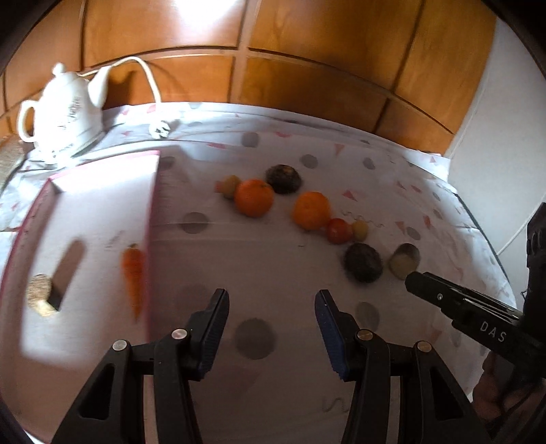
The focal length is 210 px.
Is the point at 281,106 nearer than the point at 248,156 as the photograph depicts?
No

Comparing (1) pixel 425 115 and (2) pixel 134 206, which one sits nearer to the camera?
(2) pixel 134 206

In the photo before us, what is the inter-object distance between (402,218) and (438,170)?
0.413 m

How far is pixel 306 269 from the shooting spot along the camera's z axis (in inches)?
7.43

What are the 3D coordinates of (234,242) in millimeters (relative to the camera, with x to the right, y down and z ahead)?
(-34, 4, 190)

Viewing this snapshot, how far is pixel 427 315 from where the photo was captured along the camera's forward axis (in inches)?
6.95

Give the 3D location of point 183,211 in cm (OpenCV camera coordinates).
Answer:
(-8.9, -2.6, 19.9)

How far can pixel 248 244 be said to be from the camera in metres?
0.192

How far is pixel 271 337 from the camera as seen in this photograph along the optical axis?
5.55 inches

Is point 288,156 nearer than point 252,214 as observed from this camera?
No

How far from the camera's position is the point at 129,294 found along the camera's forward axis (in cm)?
13.0

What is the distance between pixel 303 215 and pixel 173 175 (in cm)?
16.5

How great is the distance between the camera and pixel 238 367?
0.122 meters

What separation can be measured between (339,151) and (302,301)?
296mm

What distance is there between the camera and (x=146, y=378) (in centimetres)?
9.2

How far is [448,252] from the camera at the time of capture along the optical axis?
26.6 cm

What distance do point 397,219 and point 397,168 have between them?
0.541ft

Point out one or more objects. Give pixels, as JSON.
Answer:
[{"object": "white ceramic electric kettle", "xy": [65, 113]}]
